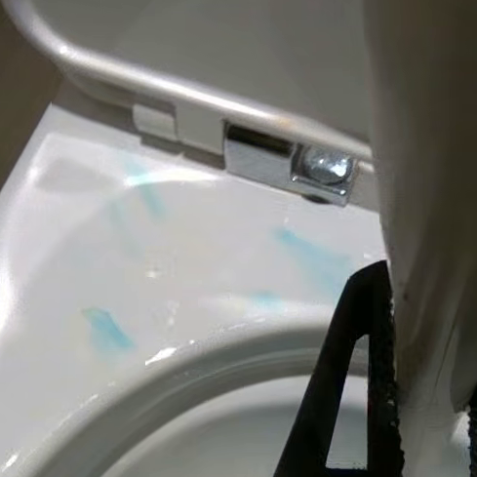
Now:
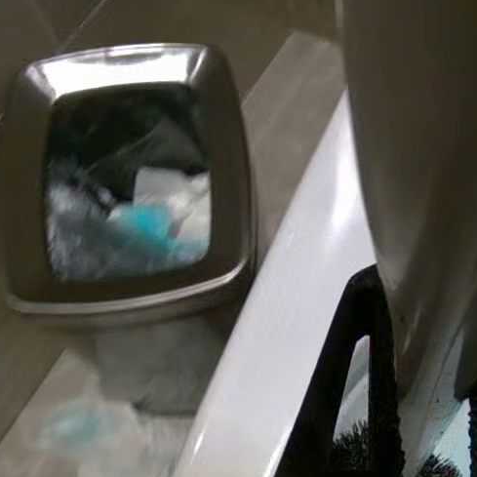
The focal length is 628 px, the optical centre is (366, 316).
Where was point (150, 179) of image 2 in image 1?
out of view
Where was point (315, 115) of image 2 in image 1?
hidden
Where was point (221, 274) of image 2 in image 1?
out of view
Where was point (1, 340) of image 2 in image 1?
out of view
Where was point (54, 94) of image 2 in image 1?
out of view
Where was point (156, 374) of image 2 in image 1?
out of view
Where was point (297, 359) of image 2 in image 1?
out of view
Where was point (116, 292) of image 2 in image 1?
out of view
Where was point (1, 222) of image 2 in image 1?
out of view
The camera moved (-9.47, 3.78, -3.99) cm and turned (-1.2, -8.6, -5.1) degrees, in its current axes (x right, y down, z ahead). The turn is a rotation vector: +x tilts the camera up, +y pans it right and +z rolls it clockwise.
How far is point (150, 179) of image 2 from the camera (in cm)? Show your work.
Match in image 1: out of view, so can't triangulate
Depth ≈ 57.2 cm
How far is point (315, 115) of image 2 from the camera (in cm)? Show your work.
Match in image 1: hidden, so can't triangulate
Depth ≈ 81.6 cm
